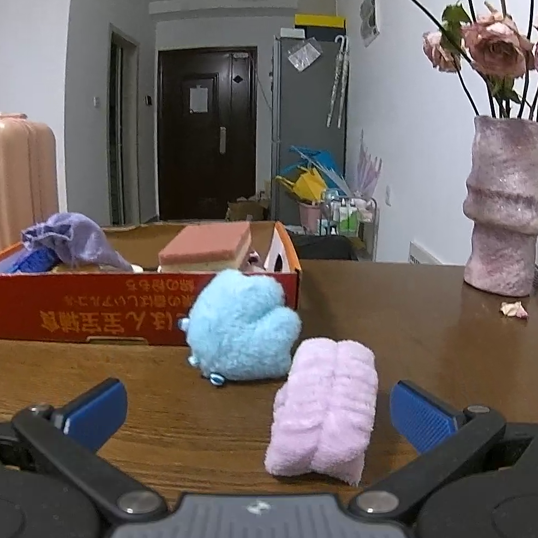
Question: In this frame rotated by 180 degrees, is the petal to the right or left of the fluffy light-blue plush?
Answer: Left

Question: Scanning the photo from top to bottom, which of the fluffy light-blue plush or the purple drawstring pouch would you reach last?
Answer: The fluffy light-blue plush

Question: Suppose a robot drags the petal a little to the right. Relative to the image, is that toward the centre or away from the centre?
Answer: Away from the centre

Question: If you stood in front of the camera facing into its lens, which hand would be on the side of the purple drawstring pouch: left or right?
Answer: Right

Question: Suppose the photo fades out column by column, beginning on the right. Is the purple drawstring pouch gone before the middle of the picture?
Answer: No

